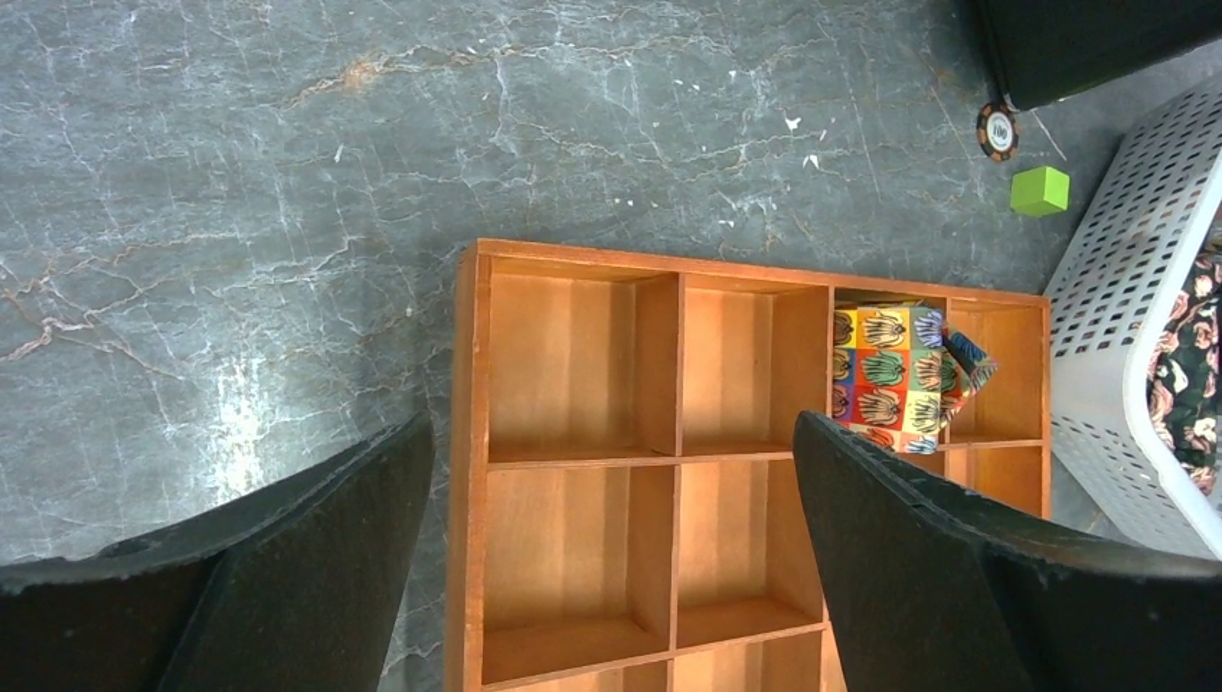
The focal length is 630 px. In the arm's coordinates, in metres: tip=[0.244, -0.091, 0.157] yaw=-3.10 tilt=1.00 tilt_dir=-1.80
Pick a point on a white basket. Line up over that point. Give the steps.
White basket: at (1134, 245)
Spot straight below the gripper: (490, 407)
Offset right in the picture ~ 0.379 m
Offset up in the picture ~ 0.093 m
Picture right, in the arm's axes = (cos(yaw), sin(yaw)) = (cos(-3.10), sin(-3.10)) = (-0.999, -0.042)
Picture up, in the arm's axes = (-sin(yaw), cos(yaw)) = (0.042, -0.999)
Move = offset right * picture right + offset up * picture up = 0.379 * (-0.999, -0.042) + 0.093 * (0.042, -0.999) = (-0.375, -0.109) m
Target = tip + move = (0.244, -0.091) + (-0.375, -0.109) = (-0.131, -0.200) m
Distance to move = sqrt((-0.375)**2 + (-0.109)**2) = 0.391 m
Lined up before the move (within 0.02 m)? 0.391 >= 0.02, so no
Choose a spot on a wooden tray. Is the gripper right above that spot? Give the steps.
Wooden tray: at (643, 361)
Spot straight below the gripper: (490, 407)
Offset right in the picture ~ 0.071 m
Offset up in the picture ~ 0.022 m
Picture right, in the arm's axes = (cos(yaw), sin(yaw)) = (cos(-3.10), sin(-3.10)) = (-0.999, -0.042)
Picture up, in the arm's axes = (-sin(yaw), cos(yaw)) = (0.042, -0.999)
Move = offset right * picture right + offset up * picture up = 0.071 * (-0.999, -0.042) + 0.022 * (0.042, -0.999) = (-0.070, -0.025) m
Target = tip + move = (0.244, -0.091) + (-0.070, -0.025) = (0.174, -0.116) m
Distance to move = sqrt((-0.070)**2 + (-0.025)**2) = 0.074 m
Lined up (within 0.02 m)? 0.074 >= 0.02, so no
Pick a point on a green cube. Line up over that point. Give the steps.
Green cube: at (1041, 183)
Spot straight below the gripper: (490, 407)
Offset right in the picture ~ 0.366 m
Offset up in the picture ~ 0.144 m
Picture right, in the arm's axes = (cos(yaw), sin(yaw)) = (cos(-3.10), sin(-3.10)) = (-0.999, -0.042)
Picture up, in the arm's axes = (-sin(yaw), cos(yaw)) = (0.042, -0.999)
Move = offset right * picture right + offset up * picture up = 0.366 * (-0.999, -0.042) + 0.144 * (0.042, -0.999) = (-0.360, -0.159) m
Target = tip + move = (0.244, -0.091) + (-0.360, -0.159) = (-0.116, -0.250) m
Distance to move = sqrt((-0.360)**2 + (-0.159)**2) = 0.394 m
Lined up before the move (within 0.02 m)? 0.394 >= 0.02, so no
